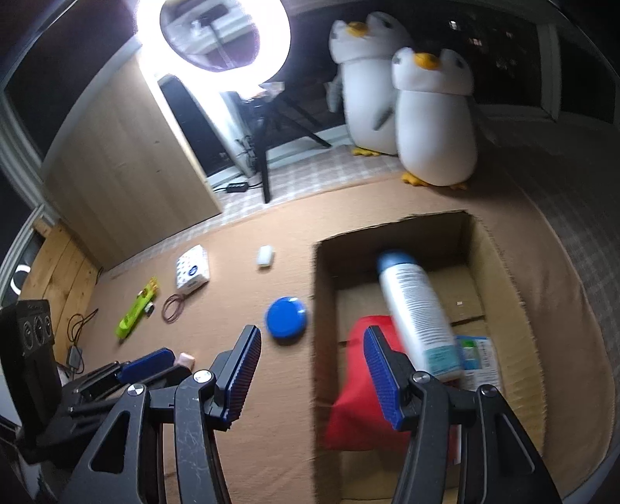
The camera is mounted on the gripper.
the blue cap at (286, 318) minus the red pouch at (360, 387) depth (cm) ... 11
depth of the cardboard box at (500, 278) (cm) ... 16
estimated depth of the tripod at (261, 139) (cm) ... 38
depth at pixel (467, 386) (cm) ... 14
